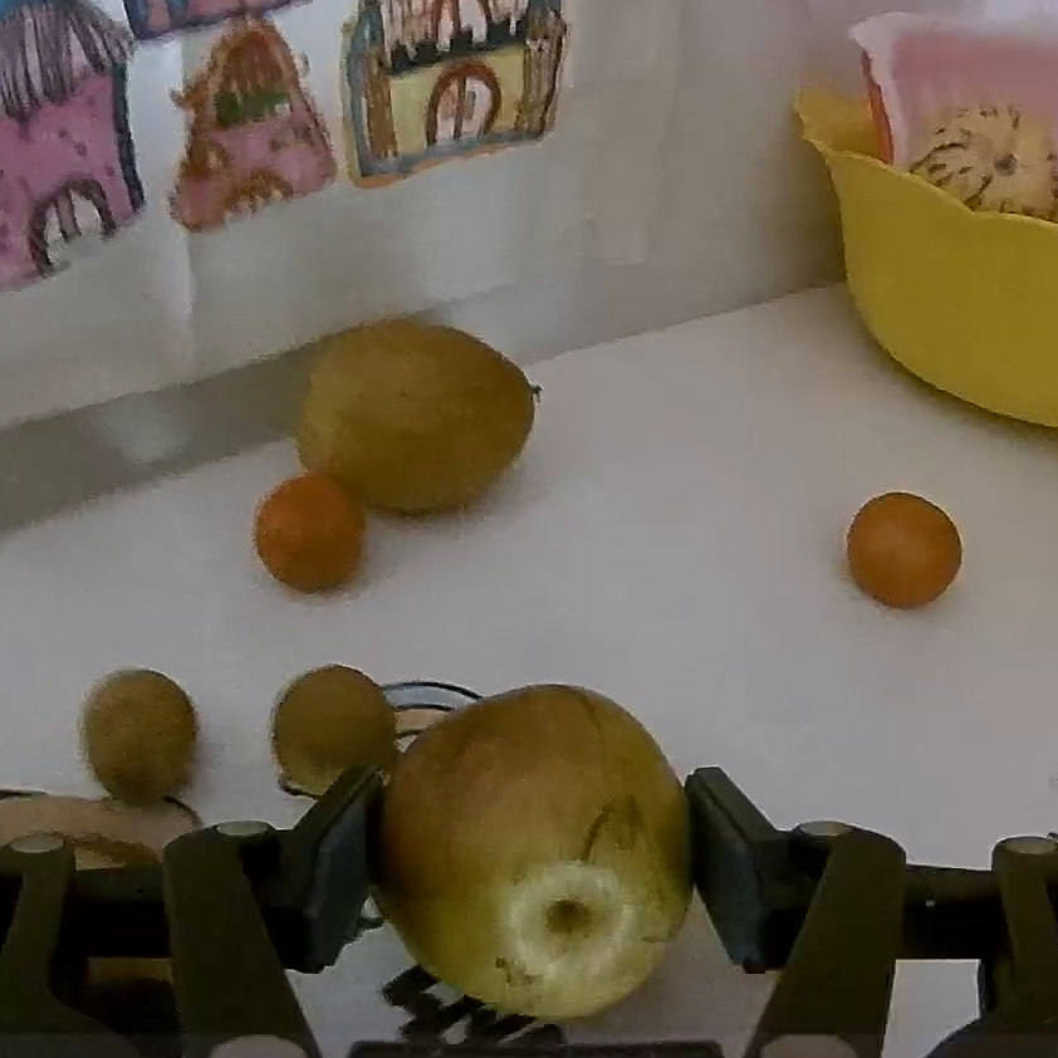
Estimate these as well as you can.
Query: Does dragging the yellow bowl near (1023, 318) rightward take it away from the middle of the image?
Result: yes
Query: To move the orange fruit near (310, 522) off the picture by the shortest route, should it be slid right or left?
Result: left
Query: In a left-right mirrored copy of this photo, which side shows the yellow bowl near (1023, 318), left or right?
Result: left
